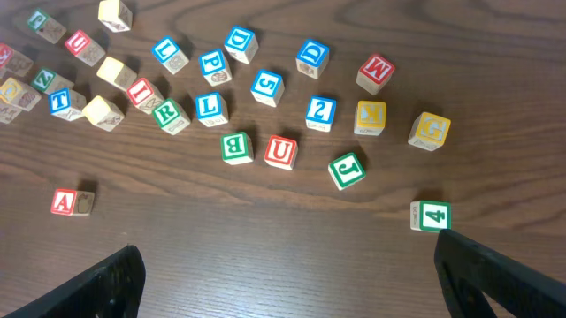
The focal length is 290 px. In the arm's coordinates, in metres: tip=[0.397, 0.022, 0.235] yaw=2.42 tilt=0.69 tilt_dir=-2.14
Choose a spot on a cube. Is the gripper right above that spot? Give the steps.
Cube: at (431, 124)
Spot straight below the gripper: (307, 241)
Offset right in the picture ~ 0.135 m
Offset up in the picture ~ 0.123 m
Picture right, in the arm's axes = (cos(yaw), sin(yaw)) = (cos(2.42), sin(2.42)) = (-0.751, 0.661)
Picture up, in the arm's axes = (-sin(yaw), cos(yaw)) = (-0.661, -0.751)
Move = offset right * picture right + offset up * picture up = 0.135 * (-0.751, 0.661) + 0.123 * (-0.661, -0.751) = (-0.183, -0.003) m
Goal = tip + move = (0.397, 0.022) + (-0.183, -0.003) = (0.214, 0.019) m
Distance to move = sqrt((-0.183)**2 + (-0.003)**2) = 0.183 m
Lined up (within 0.02 m)? 0.183 >= 0.02, so no
